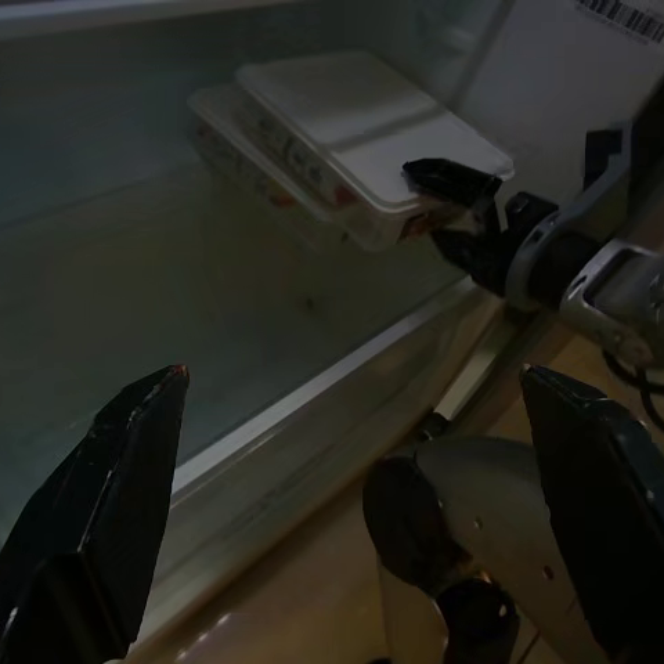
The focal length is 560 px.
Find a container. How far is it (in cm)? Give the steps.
Pixel: (223, 141)
Edge pixels: (196, 91), (322, 251)
Size in the image = √((322 − 196)² + (251 − 91)²) = 204 px
Real size ≈ 17.7 cm
Distance from the camera = focal length × real size / size in the image = 560 × 17.7 / 204 = 48.6 cm
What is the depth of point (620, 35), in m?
0.381
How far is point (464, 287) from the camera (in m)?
0.513
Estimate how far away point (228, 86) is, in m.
0.455
